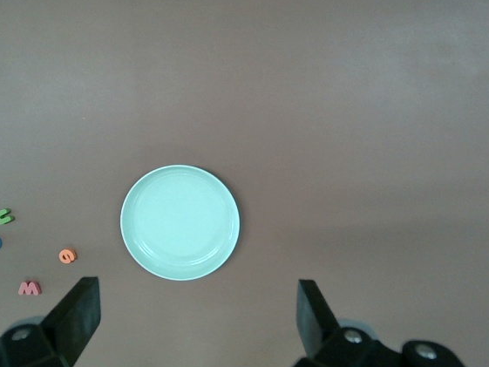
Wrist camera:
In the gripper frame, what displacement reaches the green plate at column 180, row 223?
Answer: The TCP reaches the green plate at column 180, row 223 after a tool-frame translation of 5.9cm to the left, 9.0cm down and 41.0cm forward.
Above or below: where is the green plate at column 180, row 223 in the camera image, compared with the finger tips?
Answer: The green plate at column 180, row 223 appears above the finger tips in the camera image.
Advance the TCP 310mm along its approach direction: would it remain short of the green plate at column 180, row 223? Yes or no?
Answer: yes
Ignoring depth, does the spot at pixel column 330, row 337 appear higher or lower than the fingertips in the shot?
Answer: The spot at pixel column 330, row 337 is lower in the shot.
